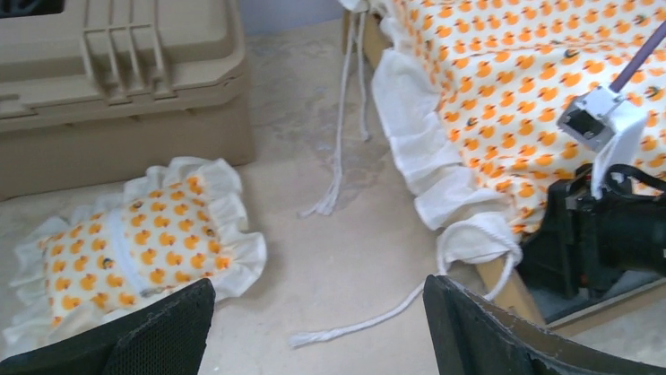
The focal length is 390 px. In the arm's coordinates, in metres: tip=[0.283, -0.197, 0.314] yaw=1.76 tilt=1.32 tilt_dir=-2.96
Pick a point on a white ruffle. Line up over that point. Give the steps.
White ruffle: at (30, 334)
Where the gripper would land: (327, 367)
Gap right in the image ≈ -0.291 m
Gap up in the image ≈ 0.022 m
Image right, in the arm's axes = (cos(yaw), sin(yaw)) = (cos(1.76), sin(1.76)) = (-0.188, 0.982)
Image up, in the arm's axes = (-sin(yaw), cos(yaw)) = (-0.982, -0.188)
Move = gap right × image right + gap up × image up = -0.291 × (-0.188, 0.982) + 0.022 × (-0.982, -0.188) = (0.033, -0.290) m
Target = tip + move = (0.283, -0.197) + (0.033, -0.290) = (0.316, -0.487) m
Distance to move = √(0.033² + (-0.290)²) = 0.292 m
Lined up to begin with (within 0.02 m)? 0.292 ≥ 0.02, so no
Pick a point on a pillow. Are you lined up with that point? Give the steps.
Pillow: at (157, 238)
Where the gripper would land: (327, 367)
Gap right in the image ≈ -0.179 m
Gap up in the image ≈ 0.117 m
Image right, in the arm's axes = (cos(yaw), sin(yaw)) = (cos(1.76), sin(1.76)) = (-0.188, 0.982)
Image up, in the arm's axes = (-sin(yaw), cos(yaw)) = (-0.982, -0.188)
Move = gap right × image right + gap up × image up = -0.179 × (-0.188, 0.982) + 0.117 × (-0.982, -0.188) = (-0.081, -0.198) m
Target = tip + move = (0.283, -0.197) + (-0.081, -0.198) = (0.202, -0.395) m
Distance to move = √((-0.081)² + (-0.198)²) = 0.214 m
Lined up (within 0.02 m)? 0.214 ≥ 0.02, so no
